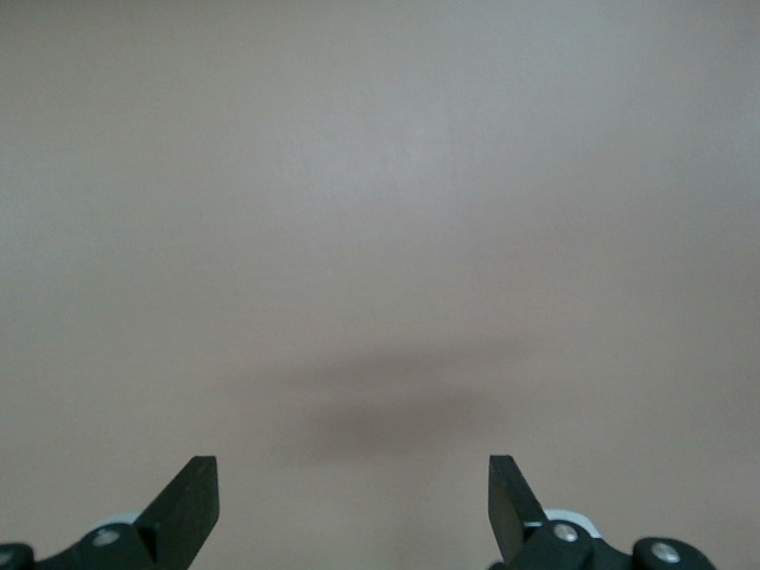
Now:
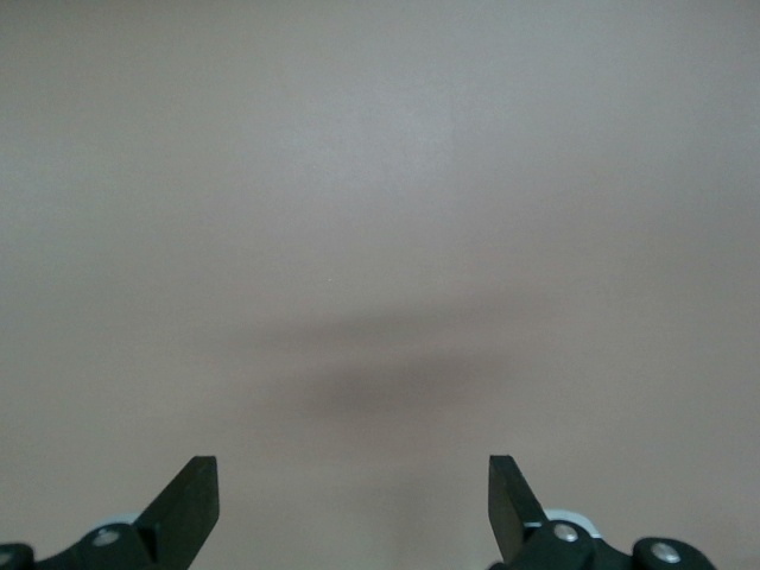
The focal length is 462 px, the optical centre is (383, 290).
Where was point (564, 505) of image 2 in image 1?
[565, 505]
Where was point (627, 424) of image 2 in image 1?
[633, 417]
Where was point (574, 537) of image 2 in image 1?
on the gripper
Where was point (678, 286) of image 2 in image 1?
[679, 274]
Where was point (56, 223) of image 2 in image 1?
[56, 216]
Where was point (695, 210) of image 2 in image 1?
[692, 197]
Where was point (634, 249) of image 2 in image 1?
[633, 237]
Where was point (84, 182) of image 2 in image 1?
[85, 175]
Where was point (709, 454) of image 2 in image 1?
[719, 448]
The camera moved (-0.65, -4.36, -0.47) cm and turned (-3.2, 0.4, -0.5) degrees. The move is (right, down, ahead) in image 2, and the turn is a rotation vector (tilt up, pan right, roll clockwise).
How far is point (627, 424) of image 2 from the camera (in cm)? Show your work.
Match in image 1: (633, 417)
Lens distortion: small
With the camera's turn undone = (633, 417) rotated by (3.2, -0.4, 0.5) degrees = (624, 391)
Disparity in y = 391 - 424 = -33 px
Pixels from centre = 391 - 290 = 101 px
Depth = (focal length * move down - pixels from centre * move ahead) / disparity = (462 * (-4.36) - 101 * (-0.47)) / (-33) = (-2014.32 - (-47.47)) / (-33) = -1966.85 / (-33) = 59.6 cm
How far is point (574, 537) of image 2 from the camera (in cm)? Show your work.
Match in image 1: it moves with the camera, so can't triangulate
Estimated depth ~ 10.1 cm
